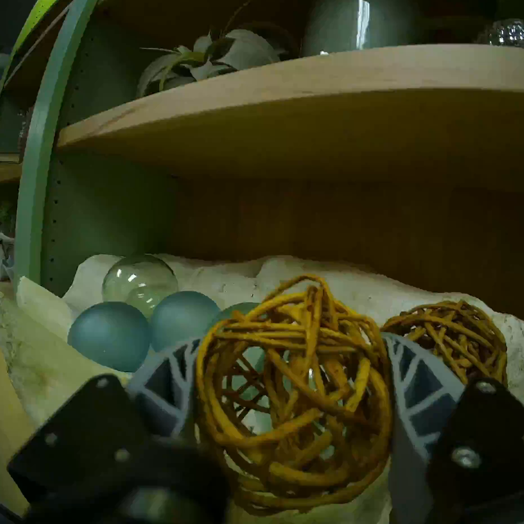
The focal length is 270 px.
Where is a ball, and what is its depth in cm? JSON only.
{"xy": [110, 333], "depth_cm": 25.9}
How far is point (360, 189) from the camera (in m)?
0.42
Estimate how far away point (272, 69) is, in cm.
17.9
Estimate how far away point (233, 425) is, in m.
0.08
